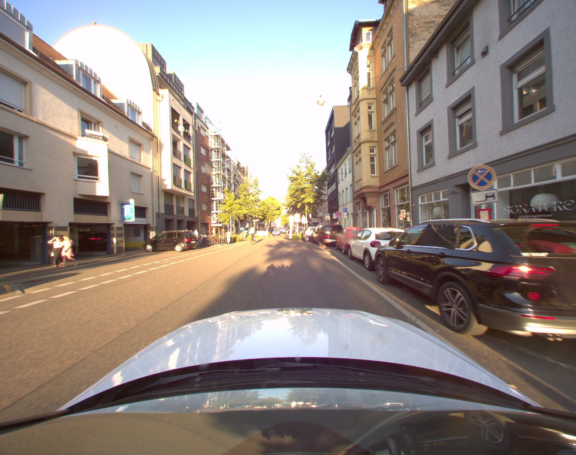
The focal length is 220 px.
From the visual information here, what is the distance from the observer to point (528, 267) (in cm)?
242

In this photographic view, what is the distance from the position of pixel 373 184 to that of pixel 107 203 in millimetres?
19707

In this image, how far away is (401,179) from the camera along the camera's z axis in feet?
44.7

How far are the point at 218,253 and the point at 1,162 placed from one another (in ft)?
34.9

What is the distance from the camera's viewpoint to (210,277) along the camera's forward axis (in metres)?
6.94

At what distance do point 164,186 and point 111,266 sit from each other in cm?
1262

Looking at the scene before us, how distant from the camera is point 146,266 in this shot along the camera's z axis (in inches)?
411

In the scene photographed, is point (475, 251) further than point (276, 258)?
No

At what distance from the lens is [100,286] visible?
664 cm

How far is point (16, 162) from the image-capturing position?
10.5m

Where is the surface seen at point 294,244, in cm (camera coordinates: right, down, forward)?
(22, 159, 1935)

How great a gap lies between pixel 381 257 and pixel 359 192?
13.3 m

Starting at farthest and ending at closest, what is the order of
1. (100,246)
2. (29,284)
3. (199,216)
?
(199,216) > (100,246) > (29,284)

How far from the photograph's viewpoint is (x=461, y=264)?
3.03 meters

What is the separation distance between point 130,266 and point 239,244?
39.1ft

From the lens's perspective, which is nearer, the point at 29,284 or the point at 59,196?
the point at 29,284

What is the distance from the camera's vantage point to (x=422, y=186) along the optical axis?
11.4m

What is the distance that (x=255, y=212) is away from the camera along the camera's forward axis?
37.6 metres

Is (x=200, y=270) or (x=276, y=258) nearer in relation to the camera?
(x=200, y=270)

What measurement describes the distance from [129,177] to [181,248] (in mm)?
7338

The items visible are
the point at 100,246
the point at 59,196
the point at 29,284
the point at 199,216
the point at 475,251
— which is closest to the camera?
the point at 475,251

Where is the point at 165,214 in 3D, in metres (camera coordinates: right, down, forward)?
(-13.00, -1.19, 22.07)

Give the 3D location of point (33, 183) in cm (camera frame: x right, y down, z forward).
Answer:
(-1308, -215, 1092)
